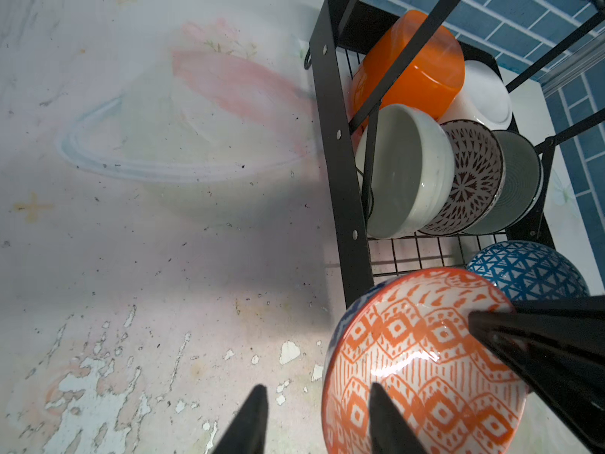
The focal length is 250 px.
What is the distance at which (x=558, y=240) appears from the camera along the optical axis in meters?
0.444

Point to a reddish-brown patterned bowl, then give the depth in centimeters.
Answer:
[467,177], 24.7 centimeters

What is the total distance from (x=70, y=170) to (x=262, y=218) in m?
0.160

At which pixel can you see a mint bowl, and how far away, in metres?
(407, 173), 0.206 metres

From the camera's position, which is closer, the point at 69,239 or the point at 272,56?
the point at 69,239

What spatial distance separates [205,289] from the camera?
9.04 inches

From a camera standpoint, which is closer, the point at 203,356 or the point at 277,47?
the point at 203,356

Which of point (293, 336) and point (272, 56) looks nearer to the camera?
point (293, 336)

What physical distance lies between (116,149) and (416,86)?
282 mm

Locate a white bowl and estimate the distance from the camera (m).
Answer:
(484, 94), 0.318 m

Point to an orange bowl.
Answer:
[412,69]

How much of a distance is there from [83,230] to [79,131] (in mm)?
83

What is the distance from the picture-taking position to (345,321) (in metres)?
0.132

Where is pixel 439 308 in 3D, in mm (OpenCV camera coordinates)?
(77, 43, 136)

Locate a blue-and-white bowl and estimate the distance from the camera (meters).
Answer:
(528, 270), 0.249 meters

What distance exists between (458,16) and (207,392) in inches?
25.14

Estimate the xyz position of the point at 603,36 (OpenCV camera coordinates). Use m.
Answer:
(0.606, -0.357, 0.503)

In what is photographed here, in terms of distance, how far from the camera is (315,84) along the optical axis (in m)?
0.306

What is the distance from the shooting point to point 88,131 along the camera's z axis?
23.7 centimetres

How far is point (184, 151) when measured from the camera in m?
0.258

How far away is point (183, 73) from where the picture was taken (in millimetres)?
280

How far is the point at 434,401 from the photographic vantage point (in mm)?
131
